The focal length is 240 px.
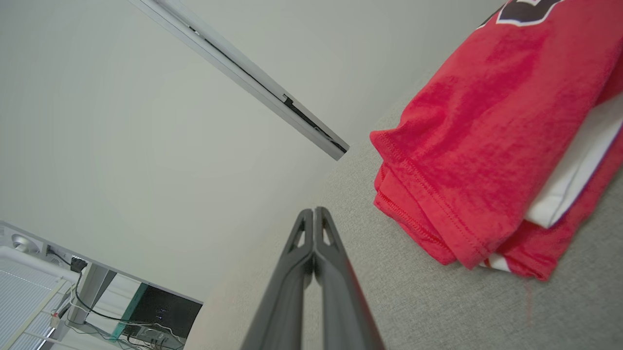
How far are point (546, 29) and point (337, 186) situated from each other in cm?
31.4

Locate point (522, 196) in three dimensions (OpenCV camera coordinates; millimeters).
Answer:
(125, 13, 136)

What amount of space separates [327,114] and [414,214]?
1.796 ft

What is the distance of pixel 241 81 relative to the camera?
0.658m

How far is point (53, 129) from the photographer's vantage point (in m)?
0.706

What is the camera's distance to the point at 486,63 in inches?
6.84

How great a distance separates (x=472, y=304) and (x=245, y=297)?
1.340ft

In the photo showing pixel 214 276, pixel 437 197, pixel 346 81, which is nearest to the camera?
pixel 437 197

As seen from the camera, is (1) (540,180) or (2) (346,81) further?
(2) (346,81)

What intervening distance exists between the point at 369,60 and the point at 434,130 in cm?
50.2

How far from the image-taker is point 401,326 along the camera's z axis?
0.626 feet

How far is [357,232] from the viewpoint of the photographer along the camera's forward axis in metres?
0.295

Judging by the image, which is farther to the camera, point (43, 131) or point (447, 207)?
point (43, 131)

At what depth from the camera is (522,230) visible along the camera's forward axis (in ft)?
0.478

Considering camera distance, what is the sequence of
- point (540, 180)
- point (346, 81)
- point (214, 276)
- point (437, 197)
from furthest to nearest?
1. point (214, 276)
2. point (346, 81)
3. point (437, 197)
4. point (540, 180)

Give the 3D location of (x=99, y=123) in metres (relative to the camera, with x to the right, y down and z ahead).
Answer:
(-0.640, -0.155, 0.712)

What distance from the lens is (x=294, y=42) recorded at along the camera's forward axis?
0.609 meters

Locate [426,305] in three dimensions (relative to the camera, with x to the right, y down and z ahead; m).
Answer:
(0.091, 0.102, 0.184)

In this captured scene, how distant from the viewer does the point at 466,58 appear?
0.184 metres

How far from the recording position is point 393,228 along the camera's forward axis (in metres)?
0.252

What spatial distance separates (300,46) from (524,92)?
1.850ft

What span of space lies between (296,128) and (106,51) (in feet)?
1.774

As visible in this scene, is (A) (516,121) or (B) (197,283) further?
(B) (197,283)
